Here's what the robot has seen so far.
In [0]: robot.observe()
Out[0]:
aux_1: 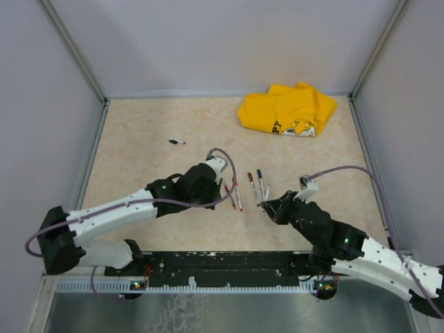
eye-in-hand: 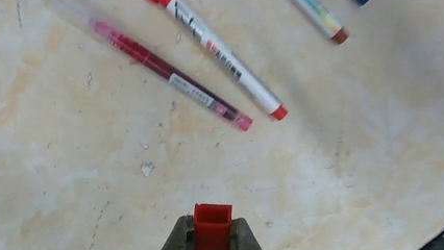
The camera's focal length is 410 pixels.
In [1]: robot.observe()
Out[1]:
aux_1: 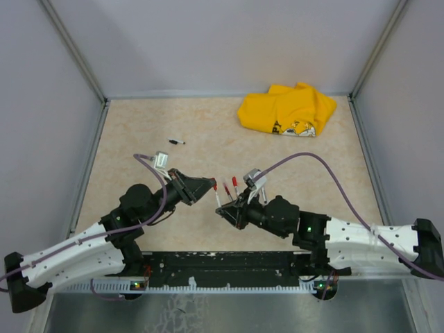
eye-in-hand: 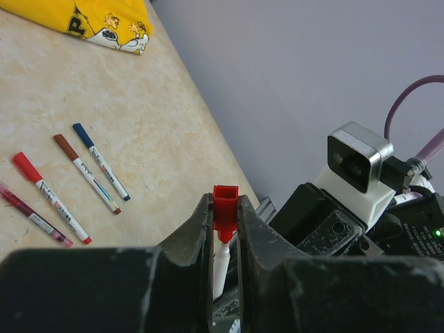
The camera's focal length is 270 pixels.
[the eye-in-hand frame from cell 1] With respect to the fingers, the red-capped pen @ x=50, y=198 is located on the left.
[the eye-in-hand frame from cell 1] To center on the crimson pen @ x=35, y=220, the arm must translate left.
